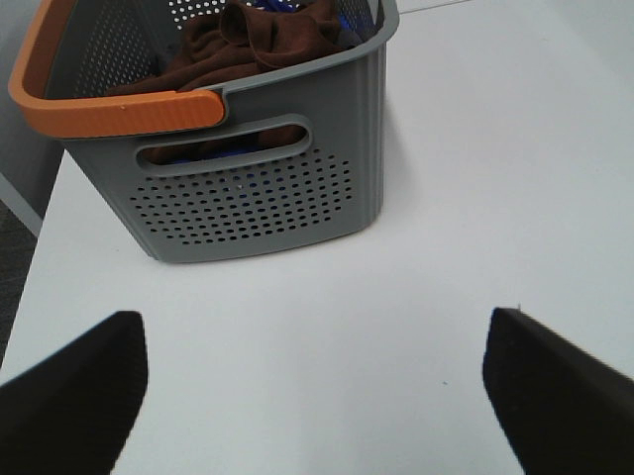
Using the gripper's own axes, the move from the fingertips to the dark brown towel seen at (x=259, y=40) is 0.045 m to the left, 0.064 m up and 0.363 m forward.
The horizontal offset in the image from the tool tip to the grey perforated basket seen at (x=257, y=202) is 0.042 m to the left.
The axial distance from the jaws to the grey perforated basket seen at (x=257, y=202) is 0.264 m.
